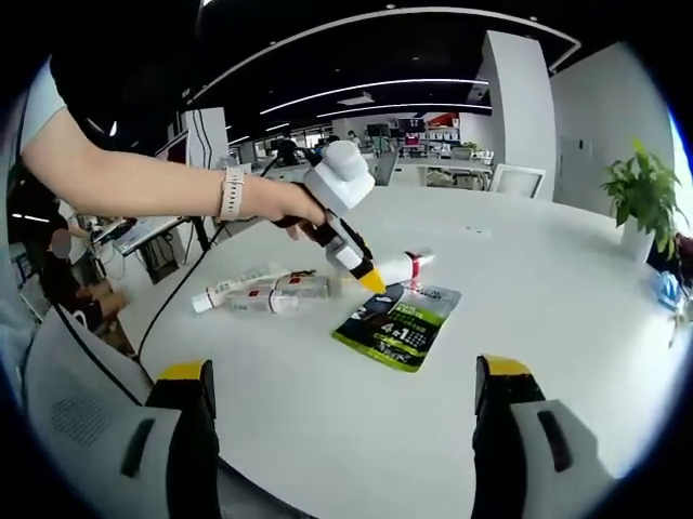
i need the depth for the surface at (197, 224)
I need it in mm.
698
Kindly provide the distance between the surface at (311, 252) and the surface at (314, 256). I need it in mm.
27
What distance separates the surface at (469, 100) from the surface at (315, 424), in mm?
6416
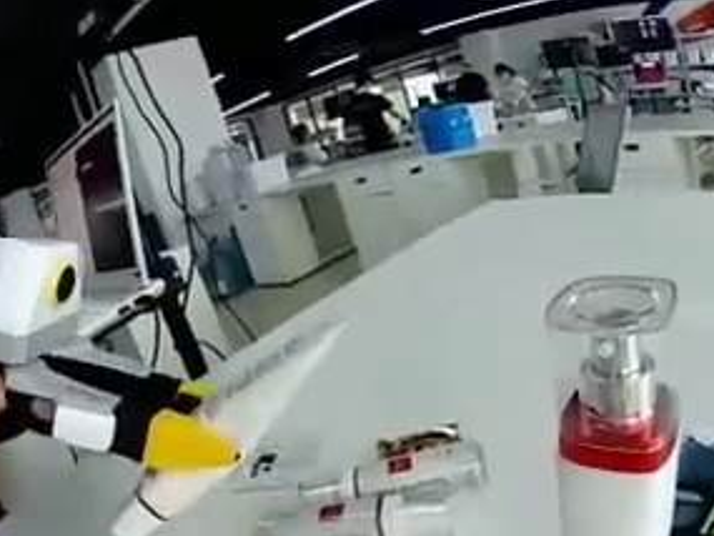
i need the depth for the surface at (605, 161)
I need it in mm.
1885
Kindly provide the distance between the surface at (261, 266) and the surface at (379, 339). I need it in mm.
3502
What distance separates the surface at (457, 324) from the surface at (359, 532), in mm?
335
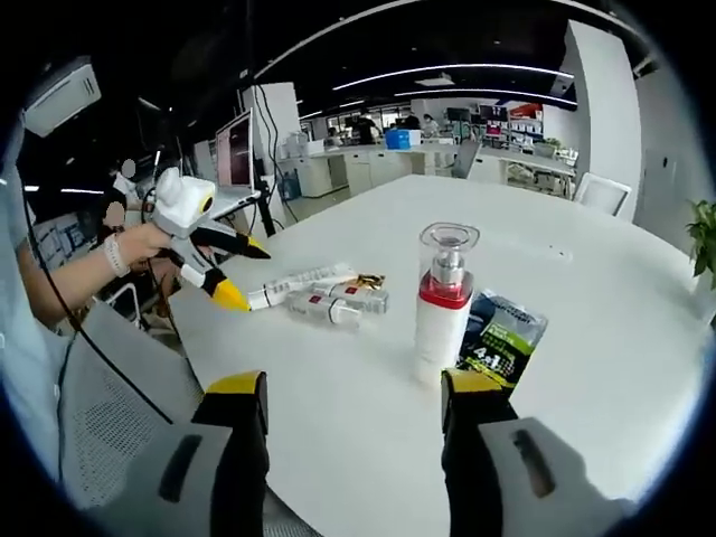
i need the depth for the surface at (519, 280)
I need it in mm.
331
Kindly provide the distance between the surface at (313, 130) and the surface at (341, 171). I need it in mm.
1999
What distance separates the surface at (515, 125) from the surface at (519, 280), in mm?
5743
